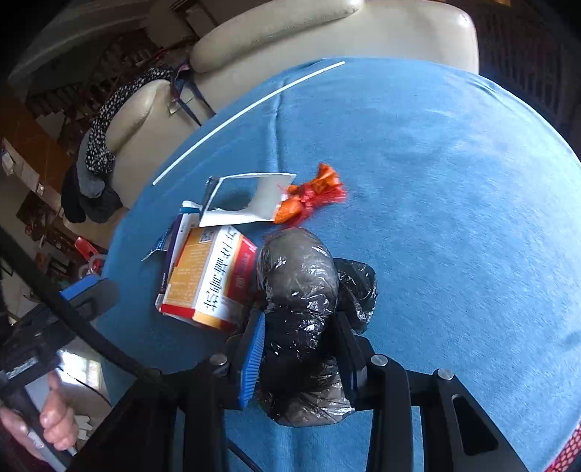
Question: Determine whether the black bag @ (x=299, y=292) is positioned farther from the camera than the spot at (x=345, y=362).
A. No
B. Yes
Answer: B. Yes

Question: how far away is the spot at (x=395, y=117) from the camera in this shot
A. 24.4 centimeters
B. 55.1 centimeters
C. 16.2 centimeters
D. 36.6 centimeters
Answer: A. 24.4 centimeters

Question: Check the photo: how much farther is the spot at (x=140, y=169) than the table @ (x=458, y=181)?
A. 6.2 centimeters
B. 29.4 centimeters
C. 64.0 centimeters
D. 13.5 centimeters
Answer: C. 64.0 centimeters

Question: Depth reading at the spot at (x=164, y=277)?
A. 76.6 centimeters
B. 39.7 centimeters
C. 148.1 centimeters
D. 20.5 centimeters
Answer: D. 20.5 centimeters

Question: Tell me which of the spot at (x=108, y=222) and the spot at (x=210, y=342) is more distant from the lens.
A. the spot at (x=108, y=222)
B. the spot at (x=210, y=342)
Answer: A. the spot at (x=108, y=222)

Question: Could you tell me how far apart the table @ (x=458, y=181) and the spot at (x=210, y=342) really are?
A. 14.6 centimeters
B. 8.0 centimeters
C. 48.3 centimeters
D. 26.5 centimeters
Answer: D. 26.5 centimeters

